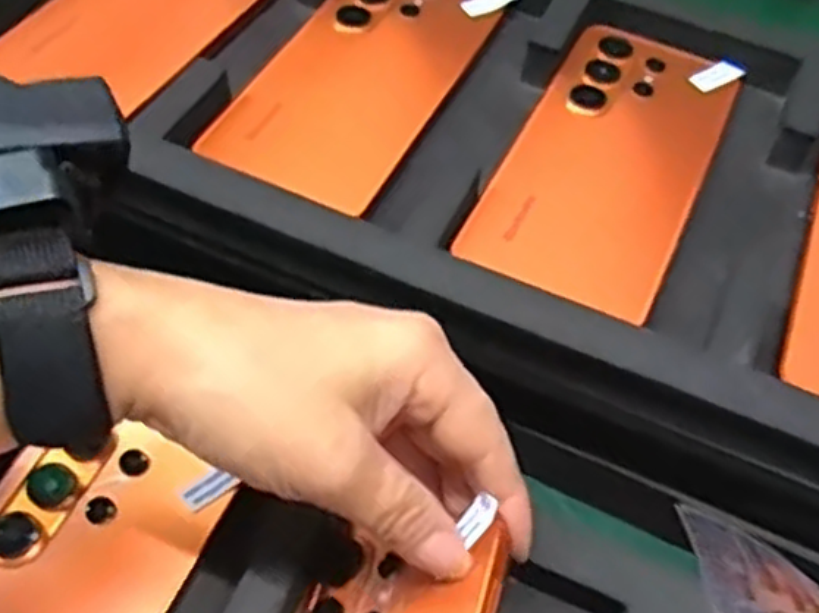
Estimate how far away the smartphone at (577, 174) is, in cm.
38.7
